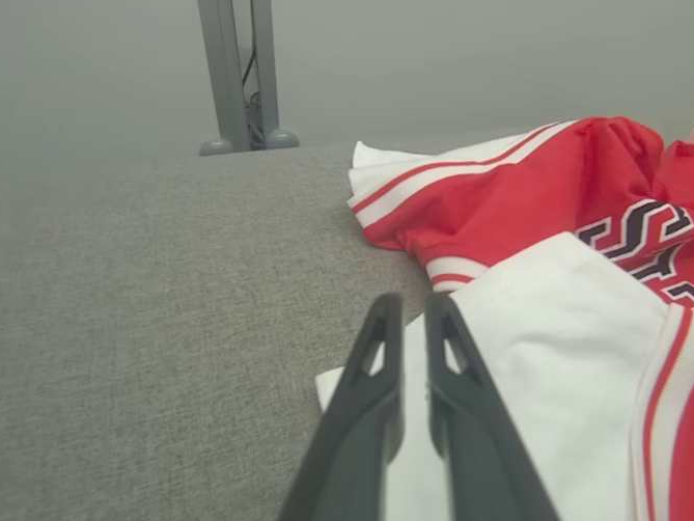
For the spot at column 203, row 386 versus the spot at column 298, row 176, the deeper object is the spot at column 298, row 176.
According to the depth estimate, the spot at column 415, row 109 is 64.6 cm from the camera.
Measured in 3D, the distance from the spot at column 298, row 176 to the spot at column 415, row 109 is 37.7 cm.
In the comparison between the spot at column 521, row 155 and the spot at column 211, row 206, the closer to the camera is the spot at column 521, row 155.
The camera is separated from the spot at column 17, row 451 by 16.9 cm.
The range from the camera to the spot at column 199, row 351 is 19.8 cm.
